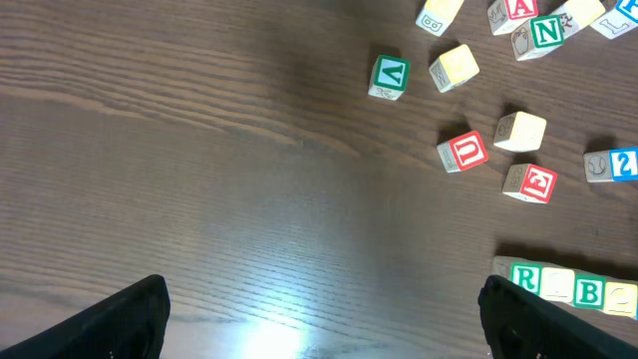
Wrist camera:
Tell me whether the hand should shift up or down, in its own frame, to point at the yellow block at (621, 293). Down.
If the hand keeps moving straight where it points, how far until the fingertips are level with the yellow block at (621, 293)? 15.1 cm.
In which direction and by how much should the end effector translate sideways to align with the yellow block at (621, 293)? Right by 27.8 cm.
